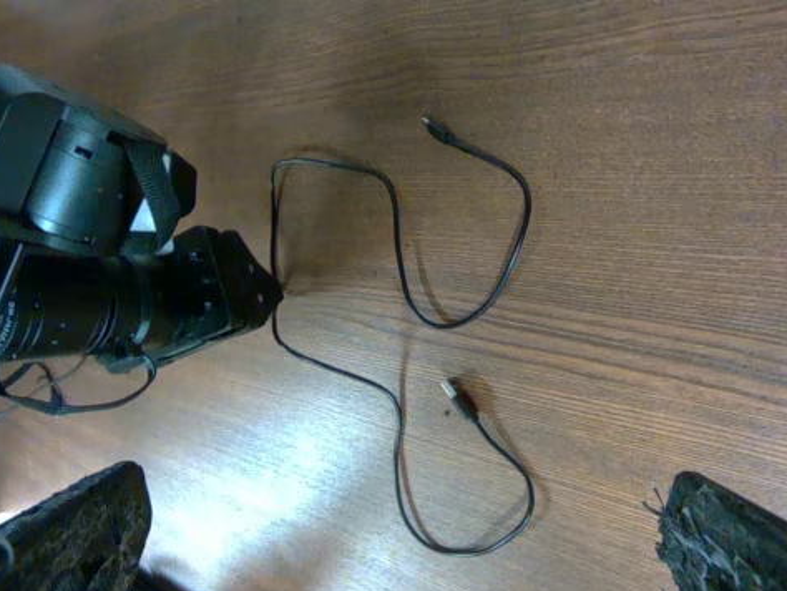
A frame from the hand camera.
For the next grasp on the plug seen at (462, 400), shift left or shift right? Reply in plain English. I'd say right.
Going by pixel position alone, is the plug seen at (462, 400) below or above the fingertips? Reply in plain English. In the photo, the plug seen at (462, 400) is above the fingertips.
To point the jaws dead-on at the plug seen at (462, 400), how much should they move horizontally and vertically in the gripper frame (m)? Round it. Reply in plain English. It's 0.03 metres right and 0.13 metres down.
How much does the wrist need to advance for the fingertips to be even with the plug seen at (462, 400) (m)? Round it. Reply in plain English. 0.22 metres from the fingertips.
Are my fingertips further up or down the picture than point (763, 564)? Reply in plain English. The fingertips are further up in the picture.
